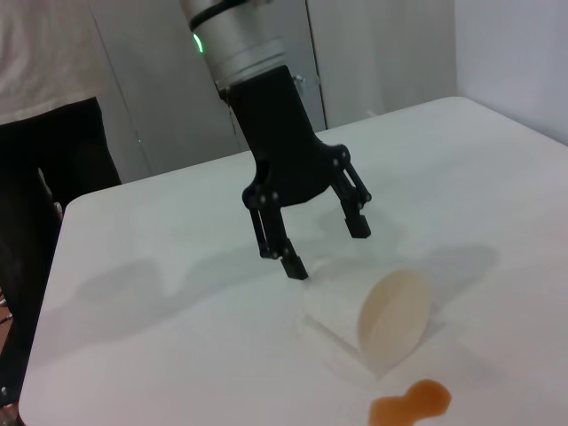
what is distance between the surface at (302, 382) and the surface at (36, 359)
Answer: 9.4 in.
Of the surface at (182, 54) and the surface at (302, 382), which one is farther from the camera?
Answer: The surface at (182, 54).
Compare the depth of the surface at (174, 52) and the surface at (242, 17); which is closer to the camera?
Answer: The surface at (242, 17).
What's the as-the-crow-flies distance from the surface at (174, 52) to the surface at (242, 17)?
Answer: 52.1 in.
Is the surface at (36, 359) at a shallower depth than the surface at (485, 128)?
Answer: Yes.
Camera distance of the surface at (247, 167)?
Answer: 29.6 in.
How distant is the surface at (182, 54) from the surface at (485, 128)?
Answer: 42.8 in.
